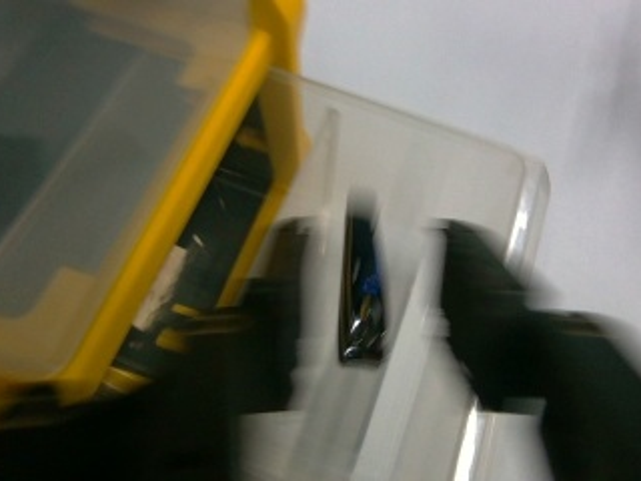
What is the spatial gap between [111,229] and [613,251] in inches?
9.95

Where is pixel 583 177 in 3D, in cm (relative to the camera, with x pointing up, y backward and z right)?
(3.8, -25.7, 15.9)

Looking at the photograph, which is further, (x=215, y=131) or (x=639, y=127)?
(x=639, y=127)

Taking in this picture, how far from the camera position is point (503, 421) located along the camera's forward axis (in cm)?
20.5

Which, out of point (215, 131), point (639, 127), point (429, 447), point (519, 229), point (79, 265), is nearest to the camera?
point (79, 265)

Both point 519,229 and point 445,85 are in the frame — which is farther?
point 445,85

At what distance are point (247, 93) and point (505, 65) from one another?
22.5cm

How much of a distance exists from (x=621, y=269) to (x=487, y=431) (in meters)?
0.12

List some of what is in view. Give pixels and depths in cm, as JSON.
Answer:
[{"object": "drawer", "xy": [469, 181], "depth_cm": 25.6}]

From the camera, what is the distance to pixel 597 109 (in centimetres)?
27.6

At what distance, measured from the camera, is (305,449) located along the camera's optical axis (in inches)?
7.92

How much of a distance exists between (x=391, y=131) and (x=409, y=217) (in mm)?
100

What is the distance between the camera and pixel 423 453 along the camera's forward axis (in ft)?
0.66

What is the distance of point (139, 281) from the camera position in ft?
0.37

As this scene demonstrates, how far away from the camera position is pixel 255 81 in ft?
0.46

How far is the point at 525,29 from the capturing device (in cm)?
30.4

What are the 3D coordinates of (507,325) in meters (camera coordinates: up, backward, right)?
(-0.014, -0.070, 0.030)

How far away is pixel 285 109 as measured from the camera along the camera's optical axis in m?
0.17
